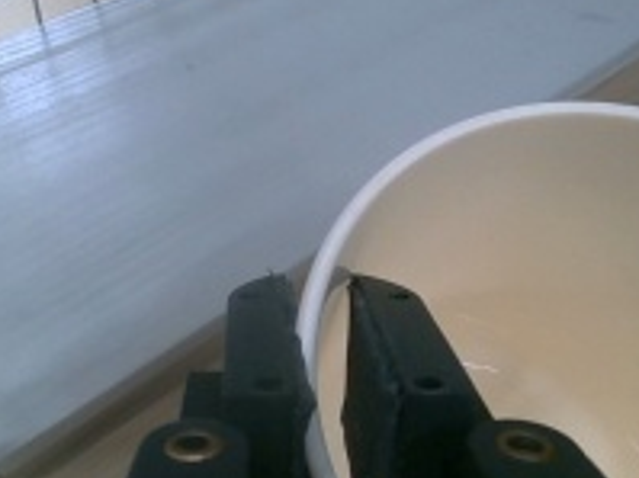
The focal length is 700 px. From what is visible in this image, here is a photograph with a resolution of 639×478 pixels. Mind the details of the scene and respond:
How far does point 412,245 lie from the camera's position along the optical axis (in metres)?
0.166

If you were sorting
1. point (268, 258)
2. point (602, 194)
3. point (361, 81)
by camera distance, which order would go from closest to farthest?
point (602, 194), point (268, 258), point (361, 81)

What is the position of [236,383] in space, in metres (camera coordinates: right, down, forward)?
(-0.010, 0.017, 0.080)

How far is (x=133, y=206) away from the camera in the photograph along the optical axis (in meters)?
0.224

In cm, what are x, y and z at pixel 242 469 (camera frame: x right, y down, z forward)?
(-0.8, 2.3, 6.6)

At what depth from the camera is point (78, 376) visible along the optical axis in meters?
0.183

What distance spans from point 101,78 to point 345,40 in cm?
10.0

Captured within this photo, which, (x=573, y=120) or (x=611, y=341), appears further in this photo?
(x=611, y=341)

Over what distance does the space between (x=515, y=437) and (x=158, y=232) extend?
163 mm

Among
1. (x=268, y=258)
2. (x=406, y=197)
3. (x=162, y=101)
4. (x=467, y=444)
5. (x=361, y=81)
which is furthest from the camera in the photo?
(x=361, y=81)

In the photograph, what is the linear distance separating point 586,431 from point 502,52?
0.170 metres

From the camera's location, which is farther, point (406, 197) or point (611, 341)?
point (611, 341)

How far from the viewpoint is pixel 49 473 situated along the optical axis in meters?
0.180

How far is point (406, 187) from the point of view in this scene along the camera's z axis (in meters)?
0.142

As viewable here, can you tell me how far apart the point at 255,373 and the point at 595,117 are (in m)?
0.100

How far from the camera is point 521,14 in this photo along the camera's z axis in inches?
12.58

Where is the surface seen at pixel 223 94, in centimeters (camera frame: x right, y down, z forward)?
(-3.7, -5.4, 26.4)

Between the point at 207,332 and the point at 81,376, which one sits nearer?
the point at 81,376

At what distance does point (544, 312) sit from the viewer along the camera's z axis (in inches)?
7.40

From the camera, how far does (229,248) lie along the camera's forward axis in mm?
219

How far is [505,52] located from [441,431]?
0.251m

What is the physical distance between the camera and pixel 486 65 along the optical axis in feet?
0.964

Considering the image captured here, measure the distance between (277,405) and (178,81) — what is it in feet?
0.683
